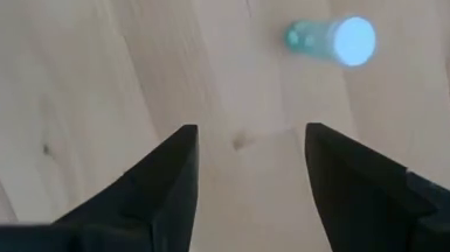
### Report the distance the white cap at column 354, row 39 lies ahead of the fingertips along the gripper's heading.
About 102 millimetres

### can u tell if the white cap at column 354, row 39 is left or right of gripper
Right

